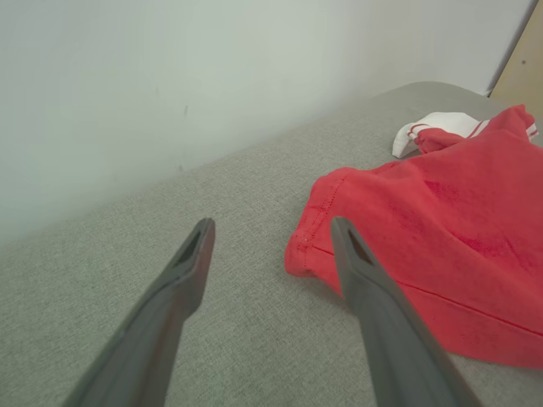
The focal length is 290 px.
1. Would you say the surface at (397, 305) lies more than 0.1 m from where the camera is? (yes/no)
no
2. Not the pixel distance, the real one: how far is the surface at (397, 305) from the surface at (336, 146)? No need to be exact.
approx. 0.32 m
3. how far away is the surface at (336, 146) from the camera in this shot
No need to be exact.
approx. 0.37 m
